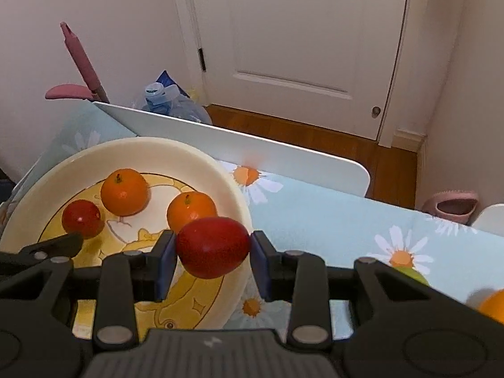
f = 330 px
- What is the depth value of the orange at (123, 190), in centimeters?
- 25.2 cm
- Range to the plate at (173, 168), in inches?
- 10.9 in
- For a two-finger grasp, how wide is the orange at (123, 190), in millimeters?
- 39 mm
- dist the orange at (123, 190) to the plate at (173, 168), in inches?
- 1.9 in
